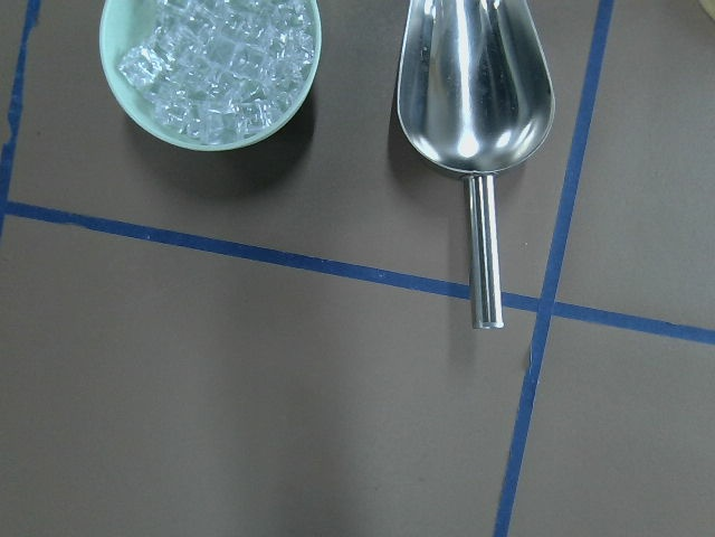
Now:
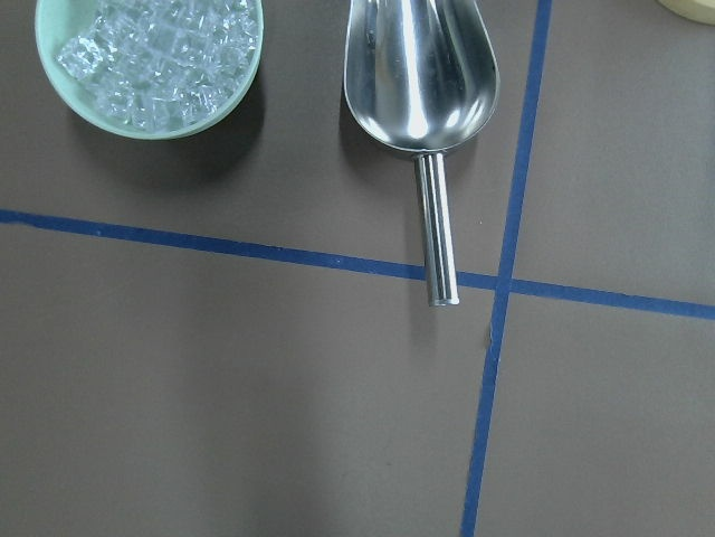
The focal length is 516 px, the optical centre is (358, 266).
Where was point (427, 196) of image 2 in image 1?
[475, 217]
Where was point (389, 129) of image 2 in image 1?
[439, 148]
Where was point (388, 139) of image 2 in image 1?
[438, 158]
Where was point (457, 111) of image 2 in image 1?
[508, 131]
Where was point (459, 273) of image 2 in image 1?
[503, 294]
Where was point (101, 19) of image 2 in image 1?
[161, 29]
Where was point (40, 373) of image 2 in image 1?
[86, 370]
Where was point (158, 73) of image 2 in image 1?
[214, 85]
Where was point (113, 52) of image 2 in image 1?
[171, 61]
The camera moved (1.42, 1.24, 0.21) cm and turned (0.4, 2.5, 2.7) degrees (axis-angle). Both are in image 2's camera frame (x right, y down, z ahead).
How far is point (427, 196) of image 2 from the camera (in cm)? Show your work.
Match in image 1: (475, 217)
Lens distortion: small
Without the rotation = (475, 217) rotated by (-0.4, -2.5, -2.7) degrees = (449, 216)
Disparity in x = 449 - 427 = 22 px
Pixels from centre = 449 - 358 = 91 px
Depth = (focal length * move right - pixels from centre * move ahead) / disparity = (516 * 1.42 - 91 * 0.21) / 22 = (732.72 - 19.11) / 22 = 713.61 / 22 = 32.4 cm
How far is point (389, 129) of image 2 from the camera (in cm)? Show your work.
Match in image 1: (439, 148)
Lens distortion: small
Without the rotation = (439, 148) rotated by (-0.4, -2.5, -2.7) degrees = (410, 149)
Disparity in x = 410 - 389 = 21 px
Pixels from centre = 410 - 358 = 52 px
Depth = (focal length * move right - pixels from centre * move ahead) / disparity = (516 * 1.42 - 52 * 0.21) / 21 = (732.72 - 10.92) / 21 = 721.8 / 21 = 34.4 cm
